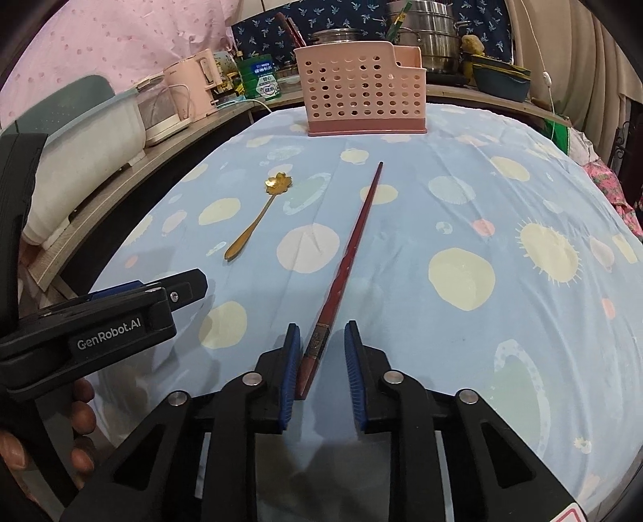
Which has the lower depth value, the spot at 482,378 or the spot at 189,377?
the spot at 482,378
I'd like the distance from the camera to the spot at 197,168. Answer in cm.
around 35.5 centimeters
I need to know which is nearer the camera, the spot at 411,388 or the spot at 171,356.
the spot at 411,388
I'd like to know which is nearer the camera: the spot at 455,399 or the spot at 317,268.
the spot at 455,399
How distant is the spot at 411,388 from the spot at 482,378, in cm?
around 5.7 centimeters
